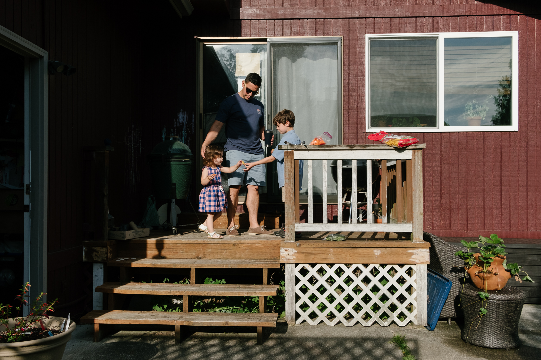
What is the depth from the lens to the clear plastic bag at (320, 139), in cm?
421.5
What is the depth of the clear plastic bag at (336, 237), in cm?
379.3
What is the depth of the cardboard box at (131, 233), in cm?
382.4
